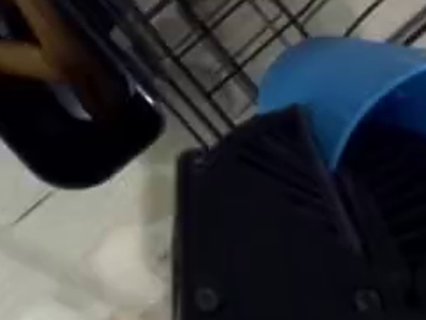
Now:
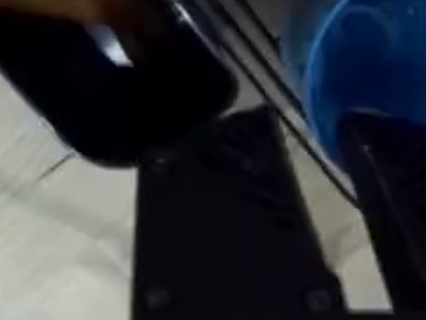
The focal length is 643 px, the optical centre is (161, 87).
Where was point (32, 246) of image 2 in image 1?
[8, 285]
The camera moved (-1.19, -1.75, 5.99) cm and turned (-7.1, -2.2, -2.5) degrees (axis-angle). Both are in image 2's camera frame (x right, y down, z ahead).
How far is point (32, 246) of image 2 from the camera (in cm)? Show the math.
Same point in image 1: (8, 285)
Lens distortion: small
With the camera's turn undone = (8, 285) rotated by (7.1, 2.2, 2.5) degrees = (31, 193)
Parallax in y = 193 - 246 = -53 px
Pixels from centre = 193 - 87 = 106 px
Depth = (focal length * move down - pixels from centre * move ahead) / parallax = (643 * (-1.75) - 106 * 5.99) / (-53) = (-1125.25 - 634.94) / (-53) = -1760.19 / (-53) = 33.2 cm
